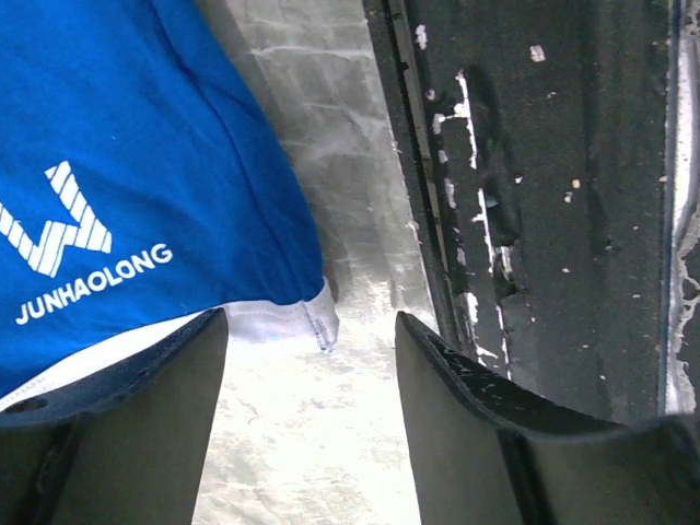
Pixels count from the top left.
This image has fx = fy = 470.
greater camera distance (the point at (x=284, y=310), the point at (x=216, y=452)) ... point at (x=216, y=452)
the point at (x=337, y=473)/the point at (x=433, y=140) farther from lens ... point at (x=337, y=473)
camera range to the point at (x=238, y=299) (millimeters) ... 148
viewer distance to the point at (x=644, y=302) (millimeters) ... 152
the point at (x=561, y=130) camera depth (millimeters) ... 130
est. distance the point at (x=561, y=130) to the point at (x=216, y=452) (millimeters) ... 172
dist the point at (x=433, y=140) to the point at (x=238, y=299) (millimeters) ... 76
